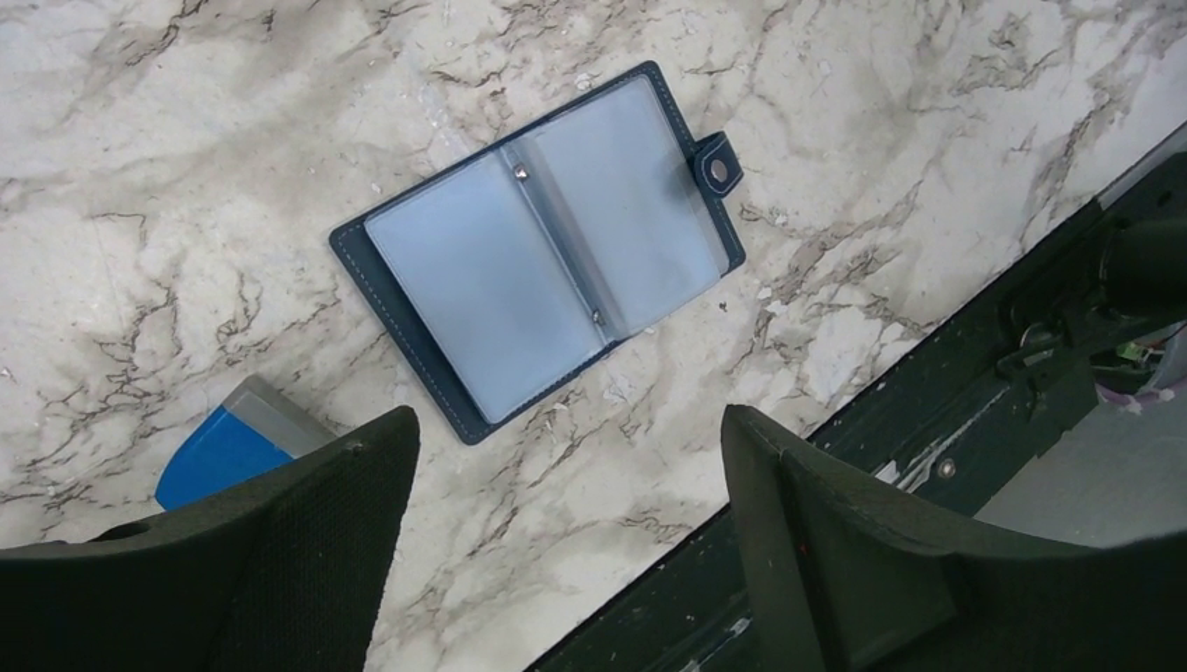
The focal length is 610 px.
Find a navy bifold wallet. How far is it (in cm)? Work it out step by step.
Pixel: (538, 252)
Endpoints: (397, 342), (697, 141)
Size in the image = sqrt((697 - 397)^2 + (342 - 141)^2) = 361 px
Physical size: about 15.9 cm
Depth = focal length * physical size / size in the image = 610 * 15.9 / 361 = 26.9 cm
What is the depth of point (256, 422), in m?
0.21
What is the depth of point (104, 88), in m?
0.20
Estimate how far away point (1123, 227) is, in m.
0.38
